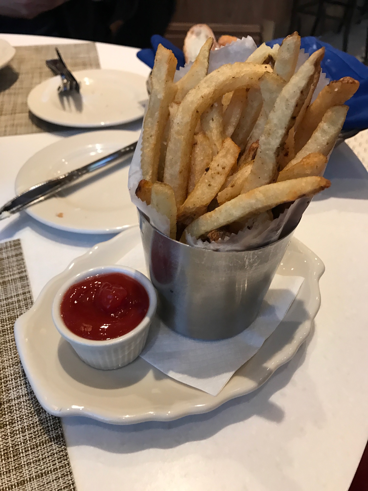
Prompt: how far is the stainless steel fry cup at pixel (208, 283) from the french fry at pixel (257, 202) in real life
In centimeters, please. Digits only.
Response: 7.8

Prompt: how far is the white paper napkin at pixel (213, 354) from the white dinner plate at pixel (139, 376) in real life
In centimeters, please. Digits only.
Response: 5.6

Prompt: how far is pixel (81, 241) from the white parchment paper liner at pixel (244, 234) in real life
In centimeters, please. Digits only.
Response: 20.3

Prompt: how far is pixel (61, 384) from pixel (263, 329) in real life
In centimeters, please. Digits only.
Response: 15.4

Prompt: From the camera's viewpoint, is the french fry at pixel (257, 202) closer in than the white dinner plate at pixel (139, 376)?
Response: yes

Prompt: What is the distance between the camera and the white parchment paper liner at pixel (244, 234), in centimeters? Digits only.
Response: 29.1

Prompt: Which would the camera see as farther away: pixel (263, 329) or pixel (81, 241)?
Response: pixel (81, 241)

